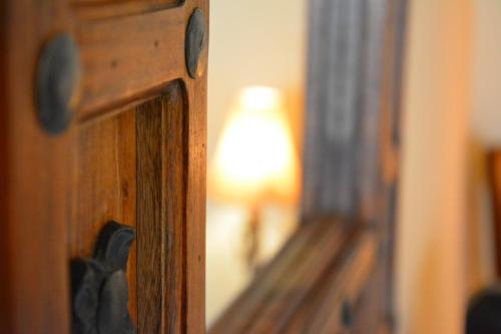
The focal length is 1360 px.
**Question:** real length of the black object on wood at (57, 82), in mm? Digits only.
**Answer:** 35

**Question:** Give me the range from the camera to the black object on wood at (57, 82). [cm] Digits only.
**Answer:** 48

